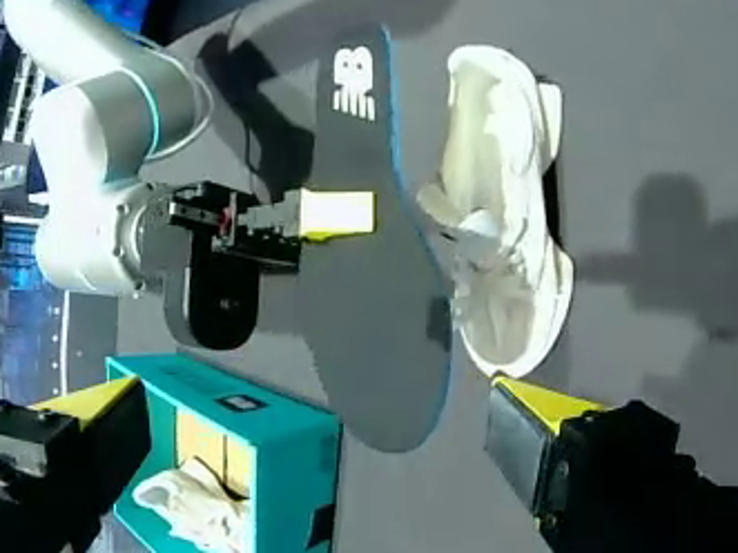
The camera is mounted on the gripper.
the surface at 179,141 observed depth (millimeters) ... 455
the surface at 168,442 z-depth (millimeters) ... 751
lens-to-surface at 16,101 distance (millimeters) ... 1734
